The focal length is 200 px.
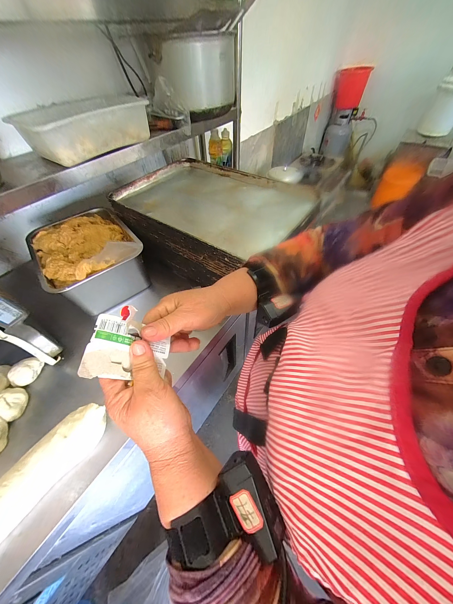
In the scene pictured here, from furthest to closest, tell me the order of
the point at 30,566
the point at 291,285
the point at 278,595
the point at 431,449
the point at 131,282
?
the point at 131,282 → the point at 30,566 → the point at 291,285 → the point at 278,595 → the point at 431,449

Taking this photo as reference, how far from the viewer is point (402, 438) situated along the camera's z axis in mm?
126

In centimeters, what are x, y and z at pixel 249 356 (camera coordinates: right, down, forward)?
(5.2, 12.1, 44.9)

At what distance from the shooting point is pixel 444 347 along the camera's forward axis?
132 mm

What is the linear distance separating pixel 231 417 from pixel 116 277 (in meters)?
0.991

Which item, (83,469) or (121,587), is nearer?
(83,469)

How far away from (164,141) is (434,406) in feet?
3.119

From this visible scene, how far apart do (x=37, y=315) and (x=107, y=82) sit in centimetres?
80.9

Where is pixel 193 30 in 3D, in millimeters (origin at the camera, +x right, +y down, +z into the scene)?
(-102, -848, 636)

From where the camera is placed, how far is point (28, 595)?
399 millimetres

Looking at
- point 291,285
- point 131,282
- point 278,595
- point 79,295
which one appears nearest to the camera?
point 278,595

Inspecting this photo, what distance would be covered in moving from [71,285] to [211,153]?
88.7 centimetres

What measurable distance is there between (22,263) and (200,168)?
79.2 centimetres

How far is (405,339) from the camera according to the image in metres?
0.152

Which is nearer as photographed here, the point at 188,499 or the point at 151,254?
the point at 188,499

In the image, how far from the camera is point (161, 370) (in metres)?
0.228

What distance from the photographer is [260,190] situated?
0.709m

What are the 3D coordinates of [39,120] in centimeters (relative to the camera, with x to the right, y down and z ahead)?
(-56.4, -54.7, 61.4)

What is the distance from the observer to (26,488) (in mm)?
358

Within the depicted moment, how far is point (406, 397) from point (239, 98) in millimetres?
1193

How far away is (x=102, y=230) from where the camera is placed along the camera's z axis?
622mm

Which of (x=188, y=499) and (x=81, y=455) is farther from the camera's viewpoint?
(x=81, y=455)

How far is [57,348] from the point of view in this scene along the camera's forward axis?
1.673 feet
